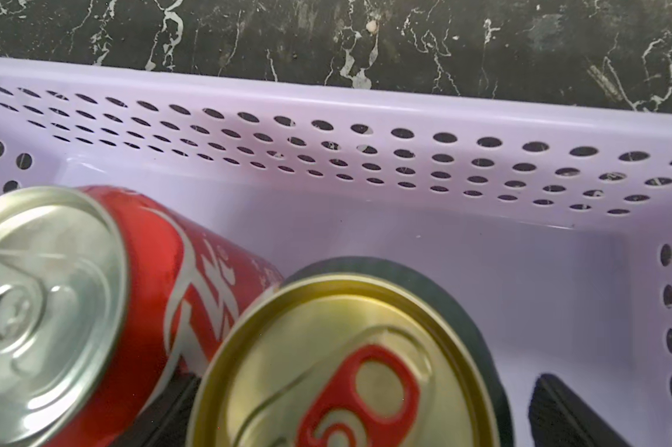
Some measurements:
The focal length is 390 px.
What two moves in the plane perpendicular to the gripper's axis would put the TCP in line with the small red aluminium drink can at (75,294)? 6.6 cm left and 2.6 cm up to line up with the small red aluminium drink can at (75,294).
Operator check: the lilac basket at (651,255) left or right of TCP? The answer is right.
Forward distance along the gripper's pointing direction, fingertips to the lilac basket? Approx. 6.8 cm.
